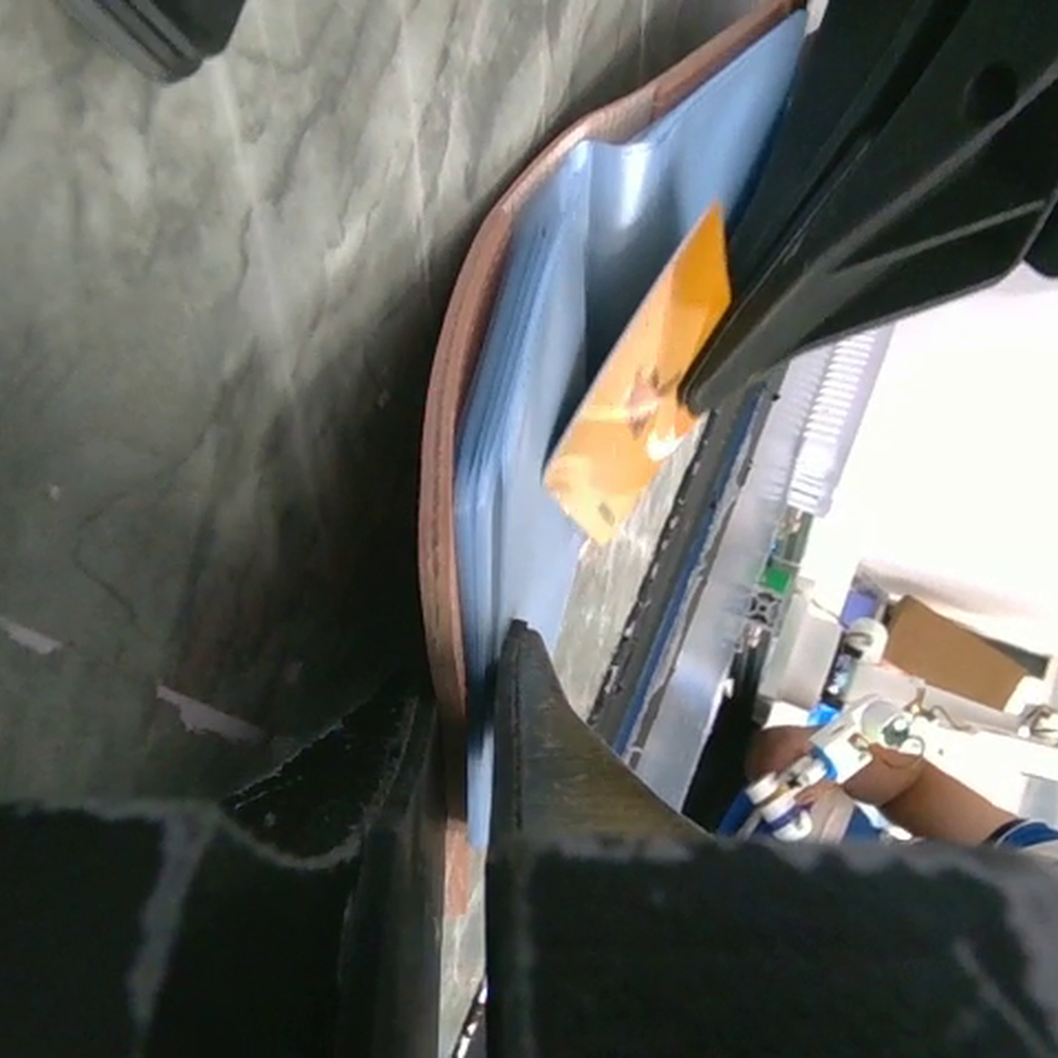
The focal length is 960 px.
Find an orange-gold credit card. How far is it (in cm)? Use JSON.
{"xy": [631, 424], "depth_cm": 18.6}
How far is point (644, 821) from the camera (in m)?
0.076
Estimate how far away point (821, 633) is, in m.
1.107
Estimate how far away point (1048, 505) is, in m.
1.792
